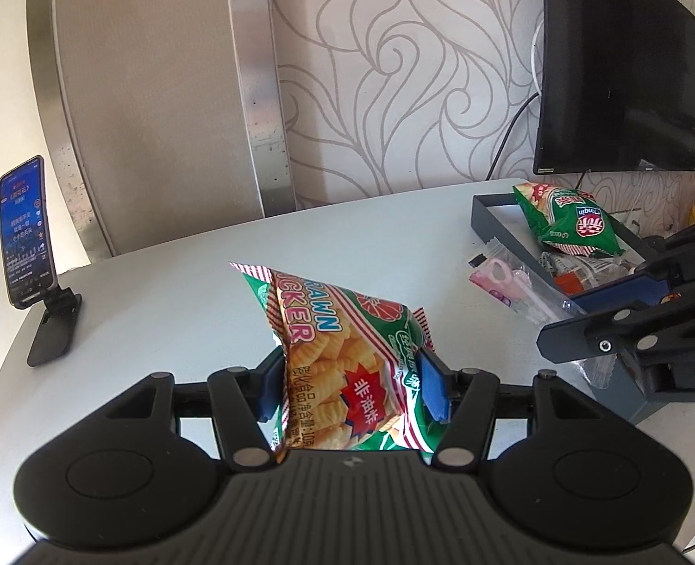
The bench at column 170, row 279 has a depth from the camera of 36 centimeters.
Of the prawn cracker bag at column 344, row 358 and the point at column 197, row 32, the more distant from the viewpoint is the point at column 197, row 32.
The distance from the camera to the point at column 286, row 84 comes out to 47 centimeters.
The prawn cracker bag at column 344, row 358 and the point at column 483, row 384 are 5 centimeters apart.
The Euclidean distance from the bench at column 170, row 279 to the point at column 433, row 59 measures 52 centimeters.
